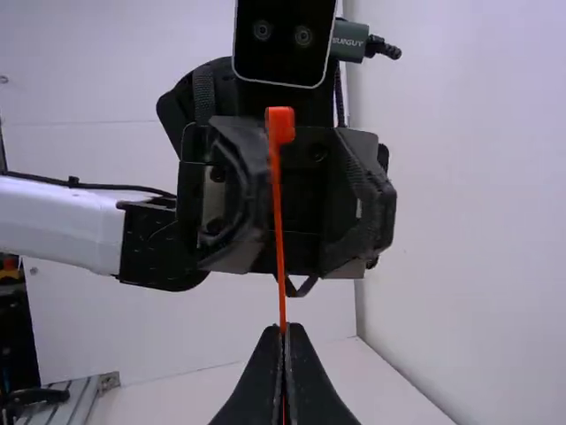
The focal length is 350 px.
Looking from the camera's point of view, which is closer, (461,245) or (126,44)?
(461,245)

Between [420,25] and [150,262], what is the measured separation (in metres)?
0.692

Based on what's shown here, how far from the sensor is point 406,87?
0.728m

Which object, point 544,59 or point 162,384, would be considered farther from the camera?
point 162,384

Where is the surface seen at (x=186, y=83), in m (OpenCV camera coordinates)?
(-0.065, -0.089, 0.230)

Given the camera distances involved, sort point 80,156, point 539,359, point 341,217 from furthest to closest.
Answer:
point 80,156 → point 539,359 → point 341,217

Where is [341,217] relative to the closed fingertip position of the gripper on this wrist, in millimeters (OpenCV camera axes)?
(23, -35, 49)

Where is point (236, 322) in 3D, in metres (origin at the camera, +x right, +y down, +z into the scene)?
(-0.120, 0.267, 0.874)

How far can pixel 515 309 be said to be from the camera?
0.530 m

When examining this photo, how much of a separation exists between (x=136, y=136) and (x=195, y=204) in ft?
2.289

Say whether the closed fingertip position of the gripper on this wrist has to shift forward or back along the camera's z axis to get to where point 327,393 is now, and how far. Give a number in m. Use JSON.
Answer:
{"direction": "back", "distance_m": 0.035}

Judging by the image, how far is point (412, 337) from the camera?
778 mm

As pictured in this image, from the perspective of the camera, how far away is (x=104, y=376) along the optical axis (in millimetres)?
794

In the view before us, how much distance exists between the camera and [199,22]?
0.779 meters

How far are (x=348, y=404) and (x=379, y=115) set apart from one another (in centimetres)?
64.2

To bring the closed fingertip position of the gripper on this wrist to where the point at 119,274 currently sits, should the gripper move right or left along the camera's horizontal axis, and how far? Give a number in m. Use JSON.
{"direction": "left", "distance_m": 0.113}

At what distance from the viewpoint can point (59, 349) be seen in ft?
2.521

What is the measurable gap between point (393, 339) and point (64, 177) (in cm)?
84.2

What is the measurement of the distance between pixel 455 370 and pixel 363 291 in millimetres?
338

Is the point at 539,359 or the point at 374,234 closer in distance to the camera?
the point at 374,234

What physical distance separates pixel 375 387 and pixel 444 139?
53.5cm

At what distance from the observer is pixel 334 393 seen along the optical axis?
0.197 feet

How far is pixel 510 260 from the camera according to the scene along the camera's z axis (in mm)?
530

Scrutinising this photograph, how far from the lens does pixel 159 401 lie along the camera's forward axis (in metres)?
0.744

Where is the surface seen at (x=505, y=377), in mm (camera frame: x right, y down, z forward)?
(356, 259, 553)

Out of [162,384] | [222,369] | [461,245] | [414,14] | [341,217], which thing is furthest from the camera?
[222,369]

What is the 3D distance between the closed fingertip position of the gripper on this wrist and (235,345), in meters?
0.845
